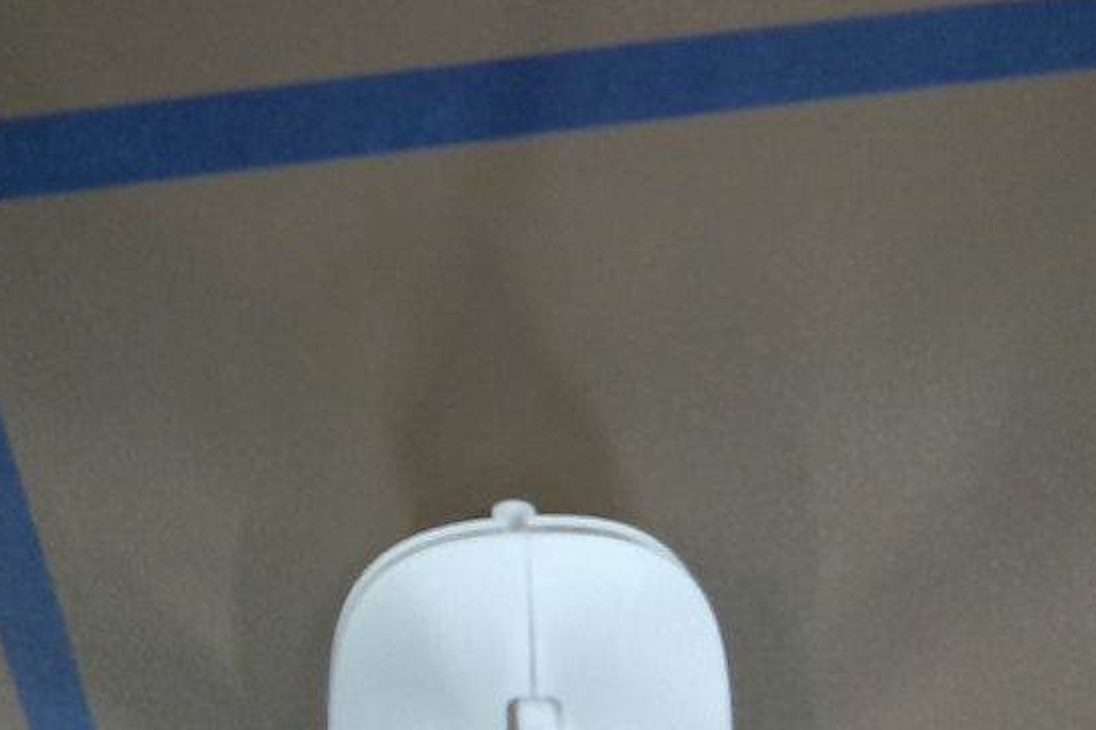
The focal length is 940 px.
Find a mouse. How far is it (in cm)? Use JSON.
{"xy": [530, 682], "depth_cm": 12.4}
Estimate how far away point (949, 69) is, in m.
0.126
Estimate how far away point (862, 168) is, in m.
0.130
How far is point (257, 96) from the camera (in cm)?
11.9
